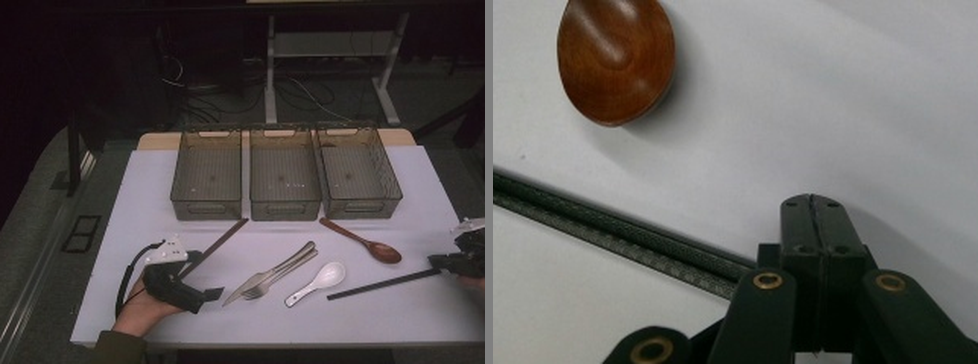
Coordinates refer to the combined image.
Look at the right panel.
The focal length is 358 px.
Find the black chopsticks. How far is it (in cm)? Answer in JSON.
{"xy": [580, 222], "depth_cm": 11.7}
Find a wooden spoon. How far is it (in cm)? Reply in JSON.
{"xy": [618, 58], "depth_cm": 12.9}
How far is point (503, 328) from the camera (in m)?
0.11
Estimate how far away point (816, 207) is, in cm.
8.9
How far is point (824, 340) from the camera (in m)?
0.07
